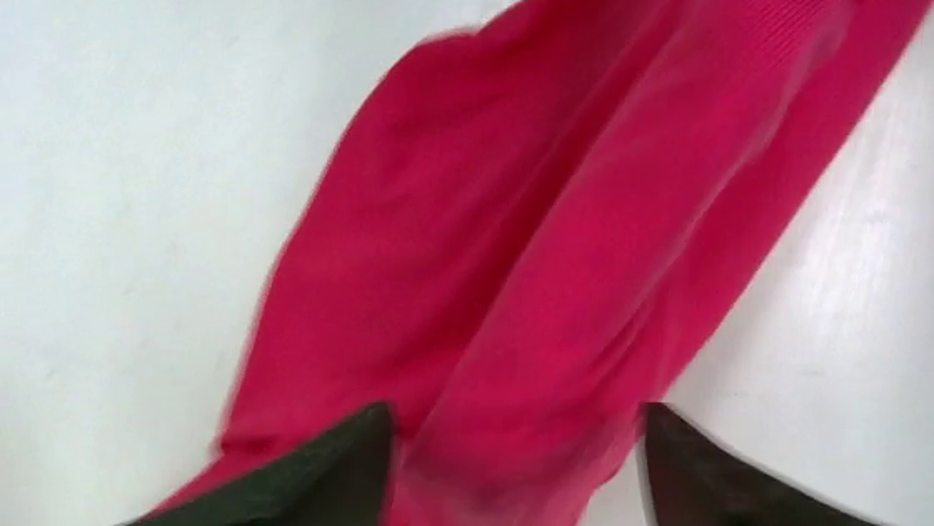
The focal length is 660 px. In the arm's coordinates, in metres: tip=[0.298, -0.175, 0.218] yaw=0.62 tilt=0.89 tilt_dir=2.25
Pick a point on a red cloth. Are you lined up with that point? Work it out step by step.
Red cloth: at (476, 294)
Where the gripper would land if lowered vertically: (556, 375)
Error right in the picture ≈ -0.037 m
Error up in the picture ≈ 0.041 m
Picture right, in the arm's axes = (cos(yaw), sin(yaw)) = (cos(0.62), sin(0.62)) = (0.814, 0.581)
Picture up, in the arm's axes = (-sin(yaw), cos(yaw)) = (-0.581, 0.814)
Move = error right × picture right + error up × picture up = -0.037 × (0.814, 0.581) + 0.041 × (-0.581, 0.814) = (-0.054, 0.012) m
Goal = tip + move = (0.298, -0.175) + (-0.054, 0.012) = (0.244, -0.163) m
Length of the move = √((-0.054)² + 0.012²) = 0.055 m
Lined up (within 0.02 m)? 0.055 ≥ 0.02, so no
